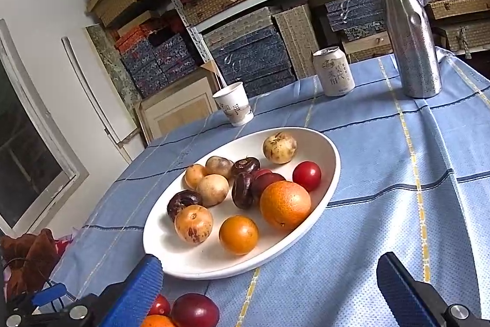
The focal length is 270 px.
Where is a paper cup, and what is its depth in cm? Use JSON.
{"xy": [231, 98], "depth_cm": 54.6}
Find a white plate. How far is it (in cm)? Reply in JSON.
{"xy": [207, 259], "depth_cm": 27.0}
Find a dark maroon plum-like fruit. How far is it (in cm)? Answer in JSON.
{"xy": [195, 313], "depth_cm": 19.2}
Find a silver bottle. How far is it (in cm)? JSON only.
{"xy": [408, 23], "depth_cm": 30.5}
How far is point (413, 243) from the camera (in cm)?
19.3
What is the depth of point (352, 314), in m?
0.167
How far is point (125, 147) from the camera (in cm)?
154.2
